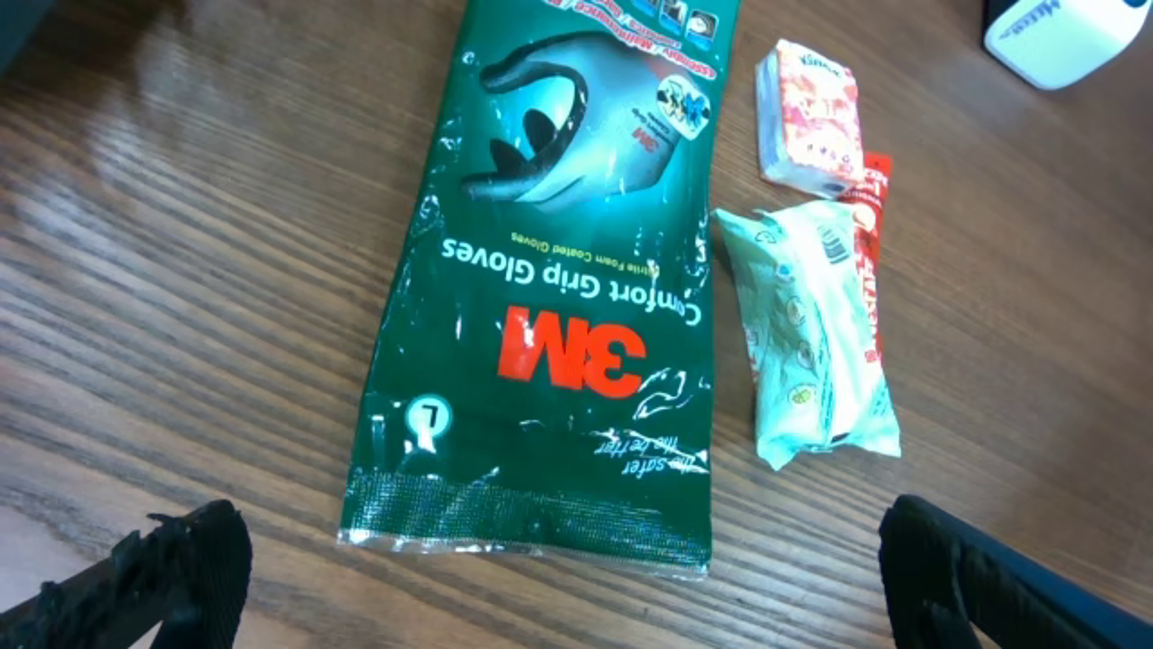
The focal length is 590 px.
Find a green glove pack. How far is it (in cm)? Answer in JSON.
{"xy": [534, 426], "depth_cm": 21.7}
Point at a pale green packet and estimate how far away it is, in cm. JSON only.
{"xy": [822, 388], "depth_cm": 24.4}
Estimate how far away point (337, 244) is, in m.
0.22
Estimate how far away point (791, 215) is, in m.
0.28
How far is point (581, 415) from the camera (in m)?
0.22
